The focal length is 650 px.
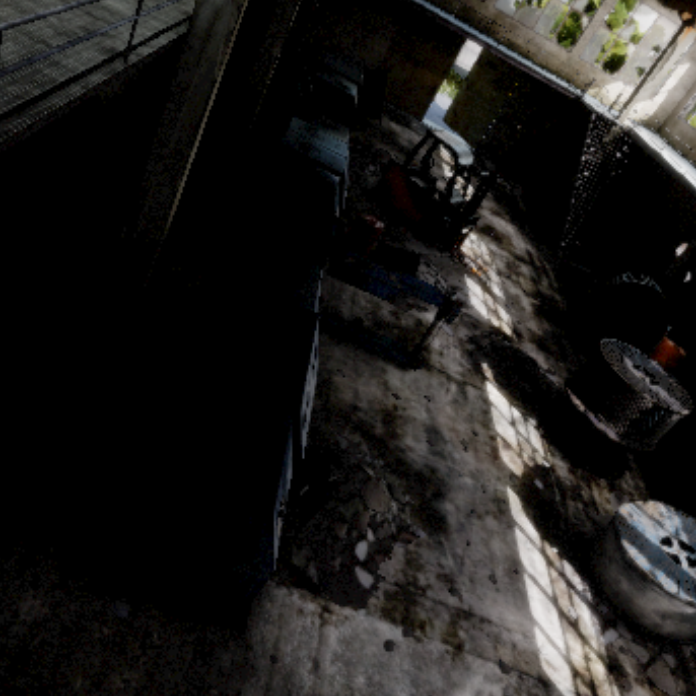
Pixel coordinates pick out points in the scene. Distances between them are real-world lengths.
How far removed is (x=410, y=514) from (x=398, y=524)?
427 mm

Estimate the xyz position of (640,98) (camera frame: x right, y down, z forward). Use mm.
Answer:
(10756, -9104, 25807)

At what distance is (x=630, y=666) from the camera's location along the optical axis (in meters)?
9.10

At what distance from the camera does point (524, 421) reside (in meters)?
13.2

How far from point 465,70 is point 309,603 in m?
48.0

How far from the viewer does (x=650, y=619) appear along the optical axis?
9.57 m

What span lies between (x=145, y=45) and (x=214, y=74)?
128 centimetres

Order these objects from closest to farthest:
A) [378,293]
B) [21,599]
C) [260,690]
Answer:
[21,599], [260,690], [378,293]

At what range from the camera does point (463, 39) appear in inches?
1118

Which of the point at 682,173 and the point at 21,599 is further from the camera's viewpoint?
the point at 682,173

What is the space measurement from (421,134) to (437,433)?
19725 mm

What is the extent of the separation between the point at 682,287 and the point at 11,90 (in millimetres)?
23040

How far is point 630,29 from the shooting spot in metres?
49.0

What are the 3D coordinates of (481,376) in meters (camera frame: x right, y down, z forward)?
(2.78, 0.66, 13.86)

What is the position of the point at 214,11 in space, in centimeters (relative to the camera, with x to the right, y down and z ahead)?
(-151, -370, 749)

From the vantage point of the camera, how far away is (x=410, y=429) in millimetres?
11096

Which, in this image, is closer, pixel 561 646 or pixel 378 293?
pixel 561 646

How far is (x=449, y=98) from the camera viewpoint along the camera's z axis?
40.8 m

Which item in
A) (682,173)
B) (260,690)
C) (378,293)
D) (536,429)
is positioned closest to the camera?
(260,690)

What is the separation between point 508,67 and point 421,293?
21.7 meters

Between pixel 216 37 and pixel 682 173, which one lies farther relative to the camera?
pixel 682 173

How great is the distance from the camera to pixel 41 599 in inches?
232

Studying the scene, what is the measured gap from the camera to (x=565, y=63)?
2846 centimetres
